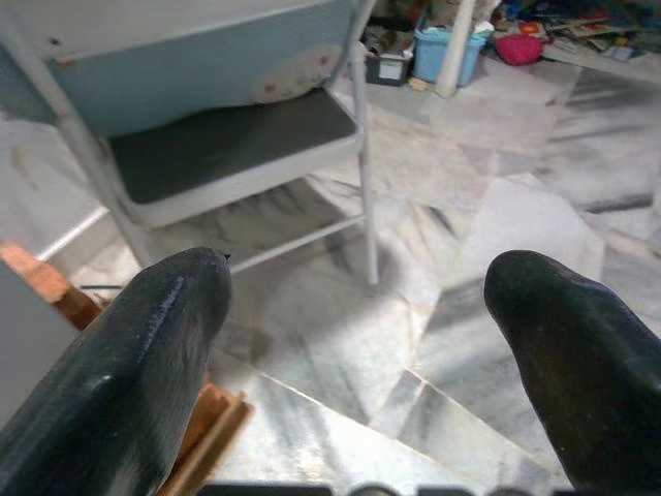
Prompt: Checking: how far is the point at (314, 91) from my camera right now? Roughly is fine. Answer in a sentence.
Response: The distance from the camera to the point at (314, 91) is 0.71 metres.

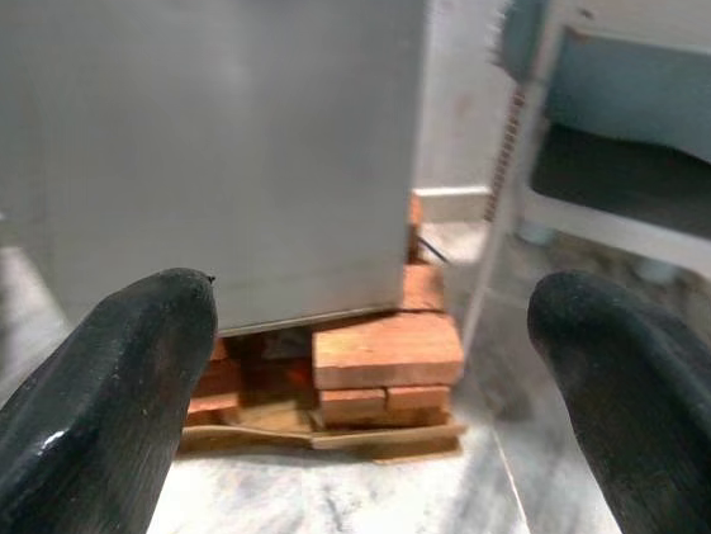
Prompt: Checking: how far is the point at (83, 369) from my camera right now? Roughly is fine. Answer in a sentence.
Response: The distance from the camera to the point at (83, 369) is 0.06 metres.

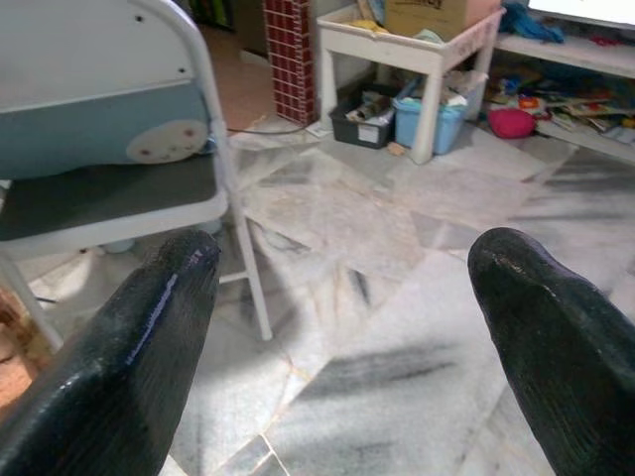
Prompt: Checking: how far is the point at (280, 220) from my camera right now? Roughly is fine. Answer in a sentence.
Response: The distance from the camera to the point at (280, 220) is 1.20 metres.

